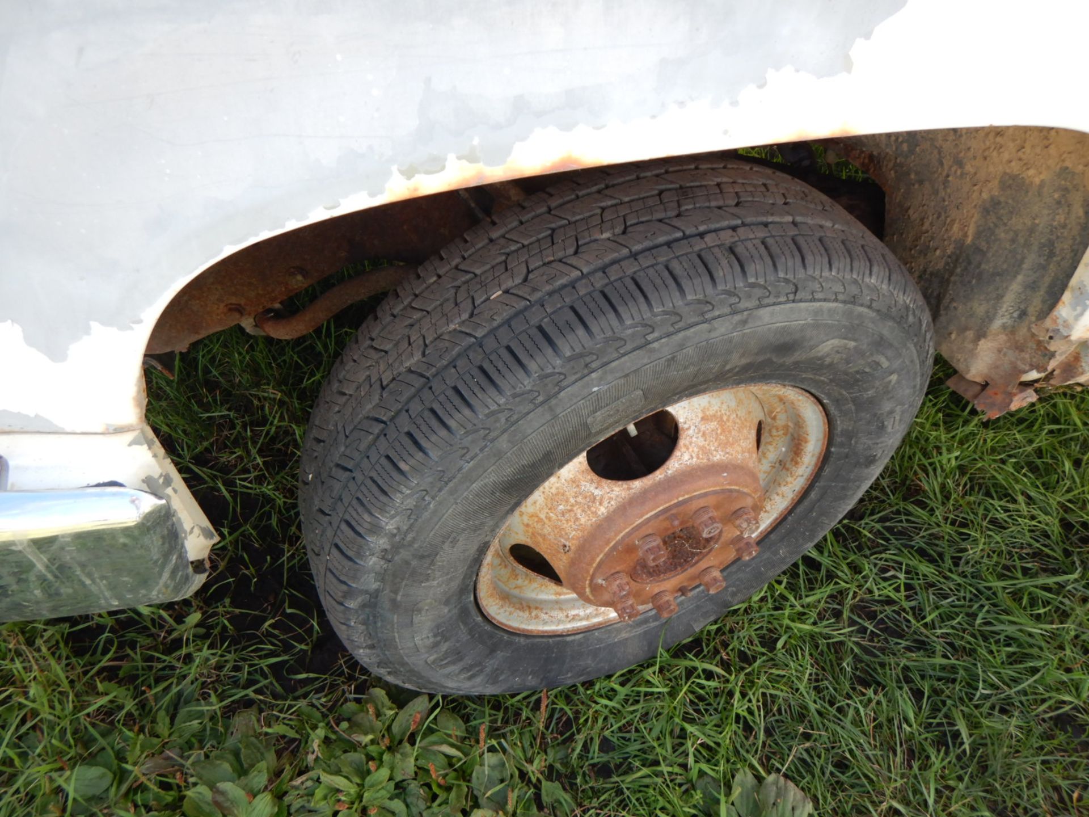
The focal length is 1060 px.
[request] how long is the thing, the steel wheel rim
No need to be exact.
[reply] Roughly 0.5 metres.
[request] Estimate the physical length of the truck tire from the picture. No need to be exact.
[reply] Around 0.7 metres, longest side.
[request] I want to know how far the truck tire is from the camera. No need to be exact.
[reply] Its depth is about 1.0 metres.
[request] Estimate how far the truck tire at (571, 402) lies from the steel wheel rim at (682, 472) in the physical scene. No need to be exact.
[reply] Just about 0.3 metres.
